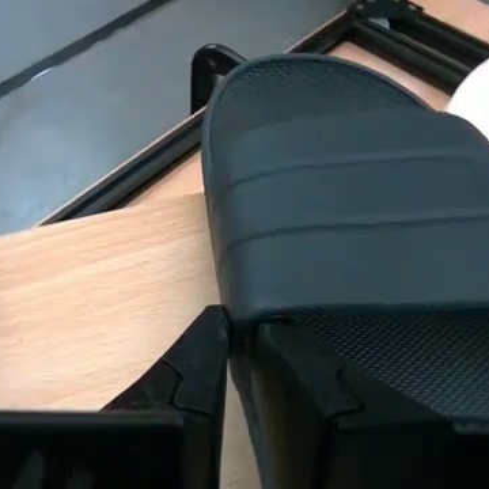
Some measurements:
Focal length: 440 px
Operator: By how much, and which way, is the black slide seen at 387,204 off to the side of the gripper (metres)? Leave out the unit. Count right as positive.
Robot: +0.043
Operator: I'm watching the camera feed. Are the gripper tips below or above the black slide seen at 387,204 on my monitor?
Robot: below
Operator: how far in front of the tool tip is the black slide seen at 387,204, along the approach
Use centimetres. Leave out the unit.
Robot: 1.6
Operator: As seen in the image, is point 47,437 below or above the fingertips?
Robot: below
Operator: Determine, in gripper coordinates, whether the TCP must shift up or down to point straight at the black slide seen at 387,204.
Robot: up
